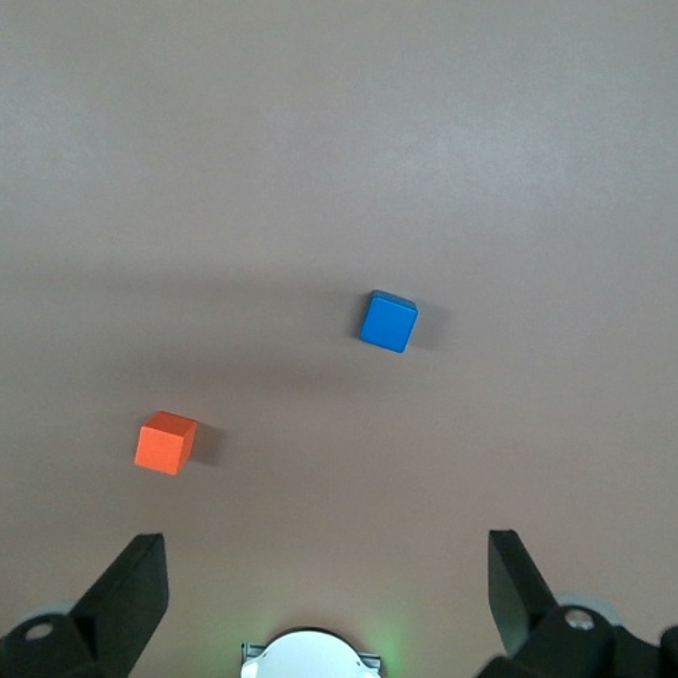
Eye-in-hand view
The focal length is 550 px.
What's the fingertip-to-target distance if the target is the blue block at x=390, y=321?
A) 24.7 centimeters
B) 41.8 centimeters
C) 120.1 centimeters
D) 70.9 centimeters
B) 41.8 centimeters
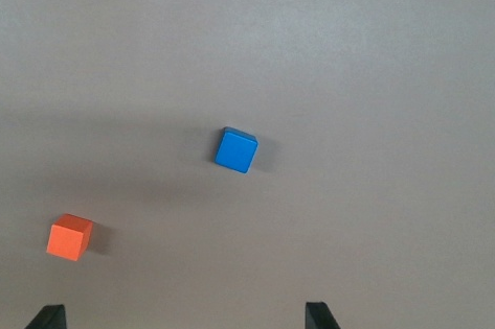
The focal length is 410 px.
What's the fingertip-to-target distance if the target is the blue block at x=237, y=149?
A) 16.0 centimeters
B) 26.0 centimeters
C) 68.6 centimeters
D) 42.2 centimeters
D) 42.2 centimeters
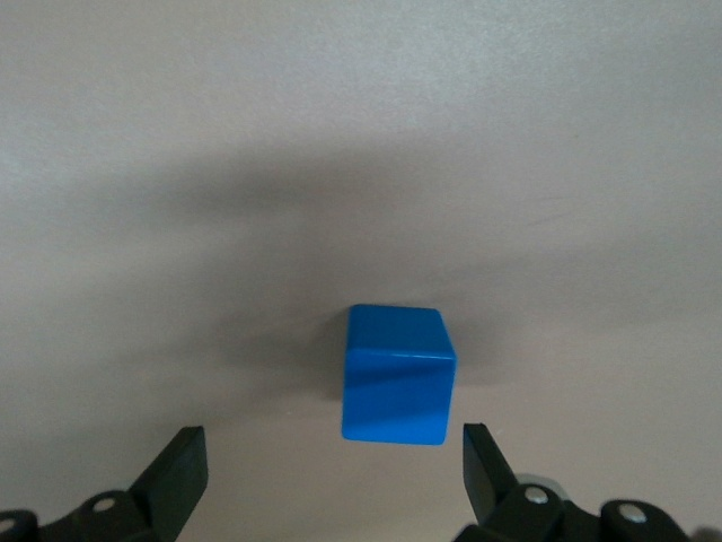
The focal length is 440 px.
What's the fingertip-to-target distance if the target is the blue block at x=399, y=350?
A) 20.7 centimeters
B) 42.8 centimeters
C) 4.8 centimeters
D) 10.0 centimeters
C) 4.8 centimeters
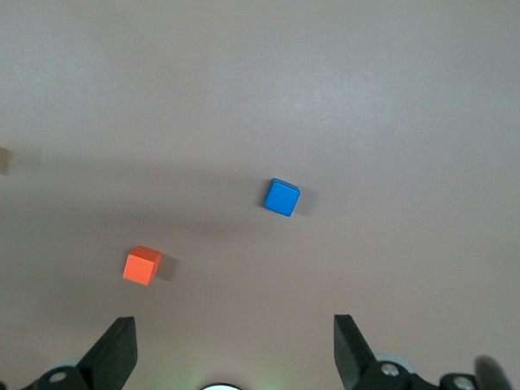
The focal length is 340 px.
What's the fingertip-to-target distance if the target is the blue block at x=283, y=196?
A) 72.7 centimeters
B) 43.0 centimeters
B) 43.0 centimeters
